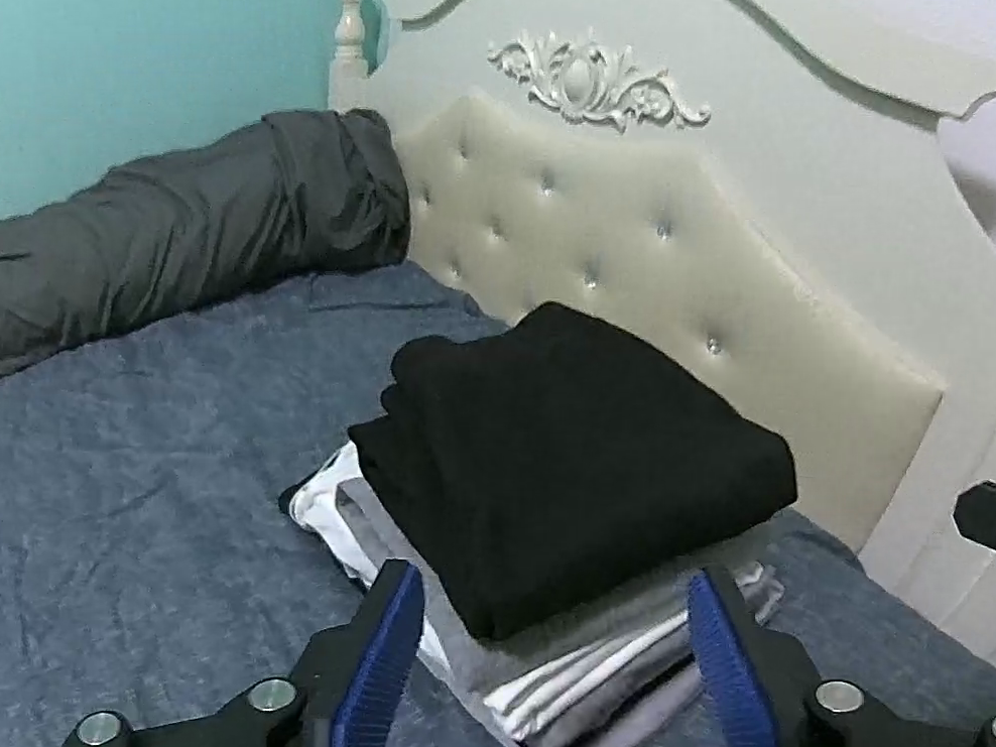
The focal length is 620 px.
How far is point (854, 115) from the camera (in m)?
0.487
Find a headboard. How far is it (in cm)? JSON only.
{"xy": [716, 168], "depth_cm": 62.3}
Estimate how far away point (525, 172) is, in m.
0.818
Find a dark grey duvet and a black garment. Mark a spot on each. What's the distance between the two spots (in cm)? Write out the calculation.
Dark grey duvet: at (84, 541), depth ~ 50.9 cm
Black garment: at (548, 460), depth ~ 35.6 cm
Gap in the image plane ~ 51.1 cm
Depth gap = 50.9 - 35.6 = 15.3 cm
Distance = sqrt(gap in the image plane**2 + depth gap**2) = sqrt(51.1**2 + 15.3**2) = 53.3 cm
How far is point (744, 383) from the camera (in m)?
0.665
